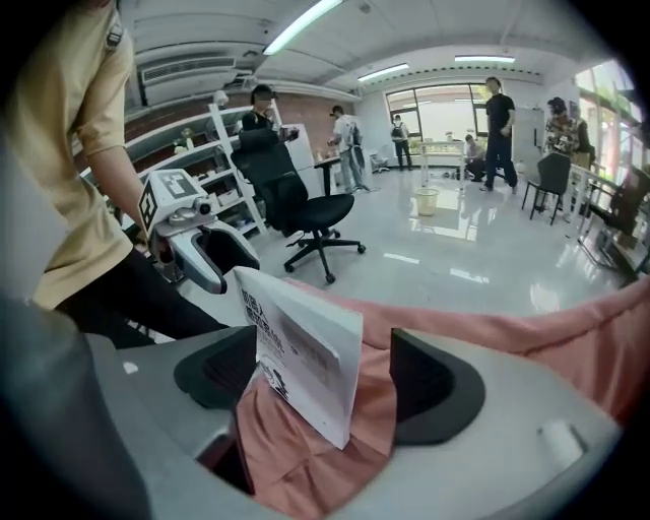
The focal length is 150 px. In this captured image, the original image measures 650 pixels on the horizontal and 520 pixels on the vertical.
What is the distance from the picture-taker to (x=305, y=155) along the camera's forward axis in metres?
2.61

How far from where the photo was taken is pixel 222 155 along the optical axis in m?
1.77

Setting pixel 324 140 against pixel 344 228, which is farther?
pixel 324 140

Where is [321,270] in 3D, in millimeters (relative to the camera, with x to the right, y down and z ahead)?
(-9, 120, 1164)

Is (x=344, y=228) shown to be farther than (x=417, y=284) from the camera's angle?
Yes

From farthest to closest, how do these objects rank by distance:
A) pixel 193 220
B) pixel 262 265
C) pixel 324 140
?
1. pixel 324 140
2. pixel 262 265
3. pixel 193 220

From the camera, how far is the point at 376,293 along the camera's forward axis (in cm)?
87.5

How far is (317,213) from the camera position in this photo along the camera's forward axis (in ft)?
3.12

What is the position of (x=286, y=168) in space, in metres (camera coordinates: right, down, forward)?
(-0.283, -0.692, 1.117)

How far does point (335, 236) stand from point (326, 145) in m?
3.30

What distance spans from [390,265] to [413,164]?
459.9 cm

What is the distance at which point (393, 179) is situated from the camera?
3.12 meters

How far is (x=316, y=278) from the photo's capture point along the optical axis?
1108 mm

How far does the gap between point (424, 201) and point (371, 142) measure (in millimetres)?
4283

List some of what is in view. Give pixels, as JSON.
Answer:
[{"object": "book", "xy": [304, 355]}]

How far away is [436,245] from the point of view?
1052 millimetres

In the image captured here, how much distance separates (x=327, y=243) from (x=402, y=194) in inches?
67.78

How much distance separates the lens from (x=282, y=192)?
1082mm
